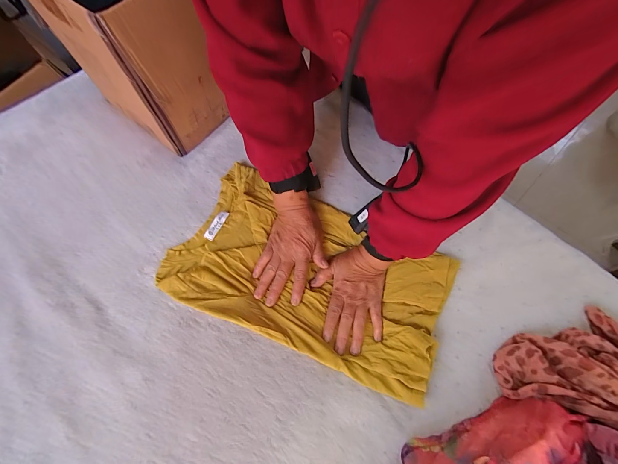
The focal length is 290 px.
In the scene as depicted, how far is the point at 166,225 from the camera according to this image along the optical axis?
506 millimetres

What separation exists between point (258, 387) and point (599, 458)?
1.275 feet

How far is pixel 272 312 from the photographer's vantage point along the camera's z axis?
0.453 meters

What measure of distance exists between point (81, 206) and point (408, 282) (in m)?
0.589

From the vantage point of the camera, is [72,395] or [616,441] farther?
[72,395]

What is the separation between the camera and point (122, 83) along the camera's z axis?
44.9 centimetres

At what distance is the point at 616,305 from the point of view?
0.434 meters

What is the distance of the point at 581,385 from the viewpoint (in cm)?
36.1

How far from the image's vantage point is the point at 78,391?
1.329 ft

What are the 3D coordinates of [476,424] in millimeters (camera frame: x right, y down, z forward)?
(215, 246, 374)

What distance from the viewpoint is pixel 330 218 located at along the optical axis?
20.02 inches

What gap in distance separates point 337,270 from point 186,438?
311 mm

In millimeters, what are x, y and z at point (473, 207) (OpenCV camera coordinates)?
(185, -28, 328)

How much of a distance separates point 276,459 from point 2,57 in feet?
4.731

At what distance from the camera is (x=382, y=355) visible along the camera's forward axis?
16.84 inches

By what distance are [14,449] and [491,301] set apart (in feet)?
2.257

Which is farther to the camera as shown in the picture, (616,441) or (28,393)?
(28,393)

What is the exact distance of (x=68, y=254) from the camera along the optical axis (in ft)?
1.609

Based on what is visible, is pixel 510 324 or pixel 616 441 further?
pixel 510 324

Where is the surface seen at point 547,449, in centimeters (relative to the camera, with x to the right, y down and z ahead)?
(25.0, 22.7, 30.6)

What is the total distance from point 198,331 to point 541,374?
0.468 meters
